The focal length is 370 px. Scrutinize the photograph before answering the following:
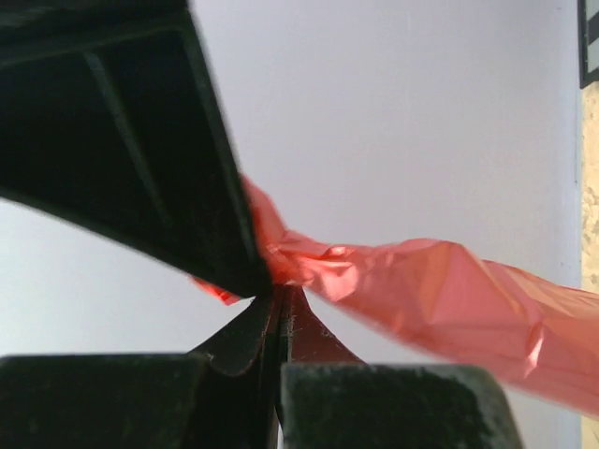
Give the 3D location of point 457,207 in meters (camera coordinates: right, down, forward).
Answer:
(0.235, -0.031, 0.564)

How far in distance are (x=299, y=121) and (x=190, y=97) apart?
1.663 ft

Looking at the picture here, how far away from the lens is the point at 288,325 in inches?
3.80

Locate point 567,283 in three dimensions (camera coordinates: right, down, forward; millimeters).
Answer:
(390, 84, 537)

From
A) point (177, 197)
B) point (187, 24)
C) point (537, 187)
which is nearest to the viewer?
point (187, 24)

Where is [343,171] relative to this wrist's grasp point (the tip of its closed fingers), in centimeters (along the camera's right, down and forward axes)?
(6.9, -11.3, 42.9)

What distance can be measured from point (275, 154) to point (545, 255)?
44.4 cm

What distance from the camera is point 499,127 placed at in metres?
0.56

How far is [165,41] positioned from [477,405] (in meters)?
0.10

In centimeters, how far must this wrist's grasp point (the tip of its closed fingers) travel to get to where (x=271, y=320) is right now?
4.9

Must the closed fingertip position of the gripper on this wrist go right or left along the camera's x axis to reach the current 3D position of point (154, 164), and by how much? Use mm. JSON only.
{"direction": "left", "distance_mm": 32}

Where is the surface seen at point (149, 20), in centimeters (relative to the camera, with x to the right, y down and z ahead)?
(-3.5, -4.6, 8.0)

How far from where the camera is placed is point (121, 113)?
0.297 feet

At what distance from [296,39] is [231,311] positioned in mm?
444

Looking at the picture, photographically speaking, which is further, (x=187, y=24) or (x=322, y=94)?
(x=322, y=94)

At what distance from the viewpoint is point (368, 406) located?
0.03 metres

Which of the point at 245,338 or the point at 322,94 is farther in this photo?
the point at 322,94

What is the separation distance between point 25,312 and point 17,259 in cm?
8.5

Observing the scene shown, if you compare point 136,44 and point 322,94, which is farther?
point 322,94

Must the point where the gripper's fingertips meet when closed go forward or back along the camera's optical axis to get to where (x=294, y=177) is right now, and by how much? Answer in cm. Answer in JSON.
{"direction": "forward", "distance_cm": 43.2}

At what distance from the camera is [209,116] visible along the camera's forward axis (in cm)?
9.5

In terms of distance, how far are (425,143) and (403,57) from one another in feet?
0.47

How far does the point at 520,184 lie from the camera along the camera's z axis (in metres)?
0.56

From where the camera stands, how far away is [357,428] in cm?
3.0

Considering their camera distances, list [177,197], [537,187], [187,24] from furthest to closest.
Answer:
[537,187], [177,197], [187,24]

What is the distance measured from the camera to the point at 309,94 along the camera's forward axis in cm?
58.3

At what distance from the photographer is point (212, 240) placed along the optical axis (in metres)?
0.11
